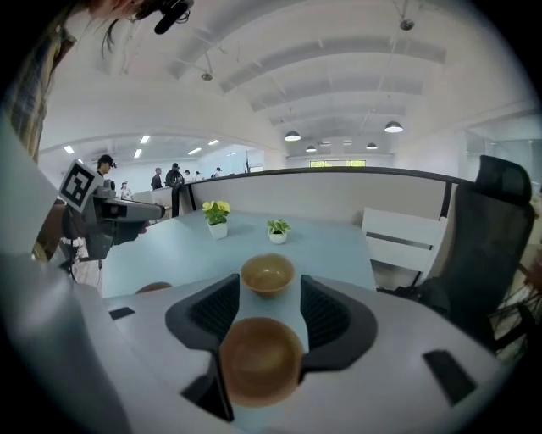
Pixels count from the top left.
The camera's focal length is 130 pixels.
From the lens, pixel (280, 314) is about 197 mm away.
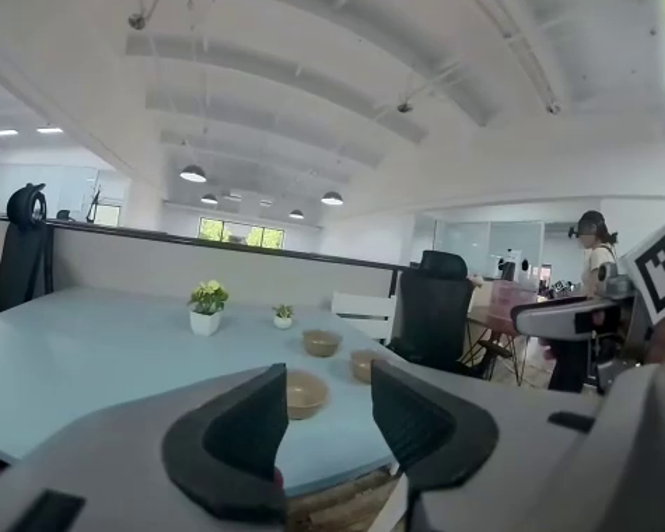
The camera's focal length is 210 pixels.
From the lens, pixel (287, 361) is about 497 mm away.
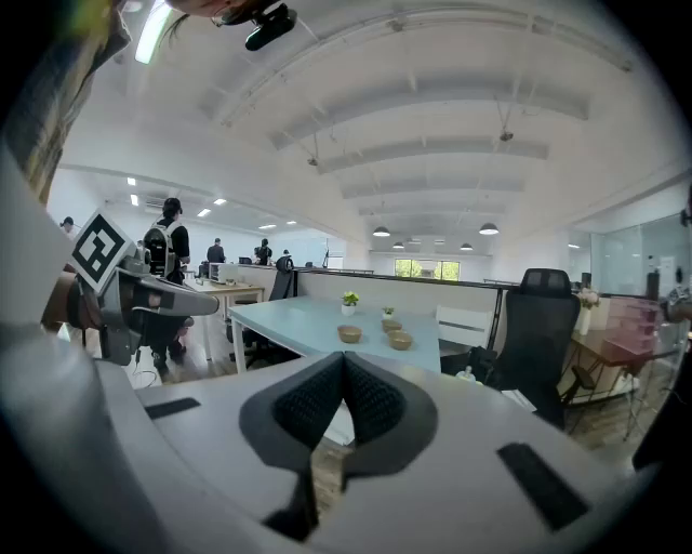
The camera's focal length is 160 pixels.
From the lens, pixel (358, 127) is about 2458 mm away.
